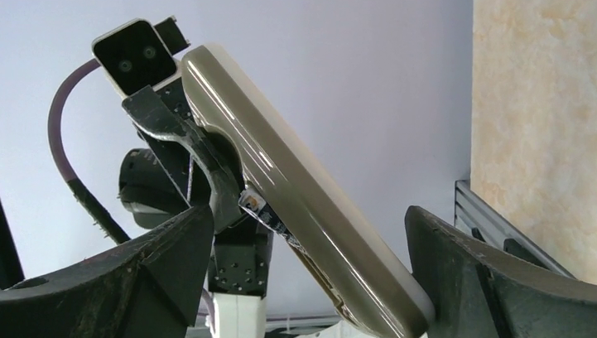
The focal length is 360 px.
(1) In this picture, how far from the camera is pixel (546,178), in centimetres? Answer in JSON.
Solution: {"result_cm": 39}
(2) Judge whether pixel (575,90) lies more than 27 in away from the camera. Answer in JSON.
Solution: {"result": false}
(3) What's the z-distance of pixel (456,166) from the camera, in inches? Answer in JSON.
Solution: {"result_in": 27}
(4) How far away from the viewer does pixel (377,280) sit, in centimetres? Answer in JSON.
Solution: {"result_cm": 11}
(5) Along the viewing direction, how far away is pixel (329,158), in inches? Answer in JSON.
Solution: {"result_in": 27}
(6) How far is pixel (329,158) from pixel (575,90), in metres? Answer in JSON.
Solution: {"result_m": 0.42}
